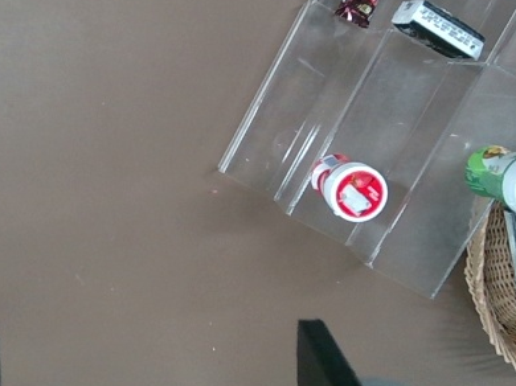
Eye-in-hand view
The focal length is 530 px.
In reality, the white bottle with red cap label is 2 inches wide.
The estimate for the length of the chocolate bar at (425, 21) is 3 inches.
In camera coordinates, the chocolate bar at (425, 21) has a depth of 18 inches.
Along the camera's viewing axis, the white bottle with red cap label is 17 inches out.
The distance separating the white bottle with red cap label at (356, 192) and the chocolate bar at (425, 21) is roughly 7 inches.
